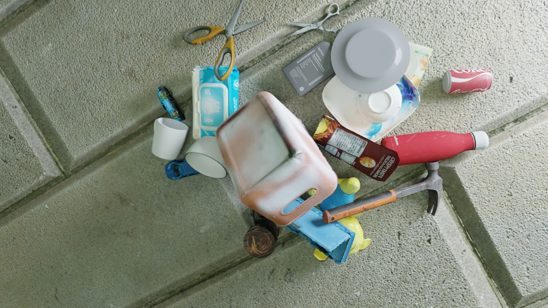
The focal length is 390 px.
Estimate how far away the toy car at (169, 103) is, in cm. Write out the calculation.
Edges: (160, 86), (181, 121)
True size parallel to the image plane ≈ 10.7 cm
Size in pixels = √((181 - 160)² + (121 - 86)²) = 41 px
Depth = focal length · true size / size in pixels = 390 · 10.7 / 41 = 101.8 cm
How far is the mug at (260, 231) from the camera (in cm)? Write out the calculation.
Edges: (266, 218), (254, 257)
True size parallel to the image plane ≈ 10.6 cm
Size in pixels = √((266 - 254)² + (257 - 218)²) = 41 px
Depth = focal length · true size / size in pixels = 390 · 10.6 / 41 = 100.8 cm
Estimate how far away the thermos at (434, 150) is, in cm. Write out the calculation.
Edges: (383, 146), (487, 135)
True size parallel to the image plane ≈ 25.1 cm
Size in pixels = √((487 - 383)² + (146 - 135)²) = 105 px
Depth = focal length · true size / size in pixels = 390 · 25.1 / 105 = 93.2 cm
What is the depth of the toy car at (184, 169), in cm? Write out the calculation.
Edges: (168, 177), (196, 170)
True size parallel to the image plane ≈ 7.8 cm
Size in pixels = √((196 - 168)² + (177 - 170)²) = 29 px
Depth = focal length · true size / size in pixels = 390 · 7.8 / 29 = 104.9 cm
